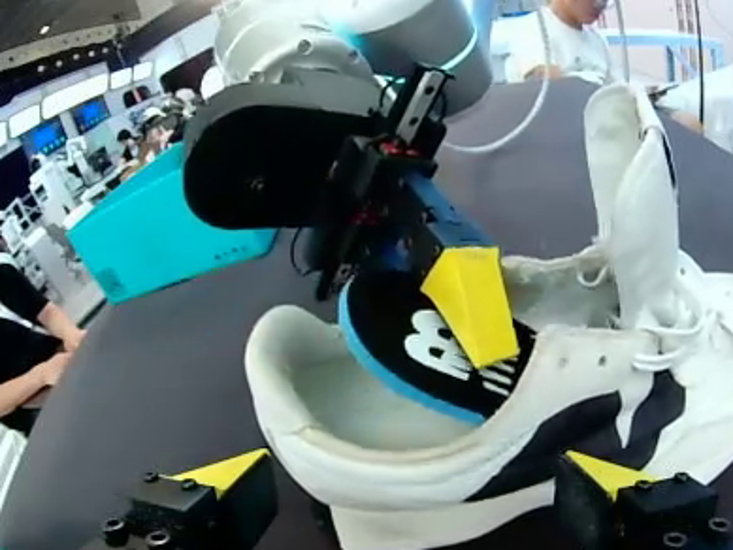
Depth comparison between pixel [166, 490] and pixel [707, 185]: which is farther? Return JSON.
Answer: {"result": "pixel [707, 185]"}
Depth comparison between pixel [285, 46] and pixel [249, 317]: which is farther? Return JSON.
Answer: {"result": "pixel [249, 317]"}
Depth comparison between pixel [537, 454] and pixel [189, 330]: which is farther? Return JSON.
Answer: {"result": "pixel [189, 330]"}
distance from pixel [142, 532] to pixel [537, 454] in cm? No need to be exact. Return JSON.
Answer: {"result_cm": 12}
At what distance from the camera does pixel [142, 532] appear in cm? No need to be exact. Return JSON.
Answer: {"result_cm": 6}
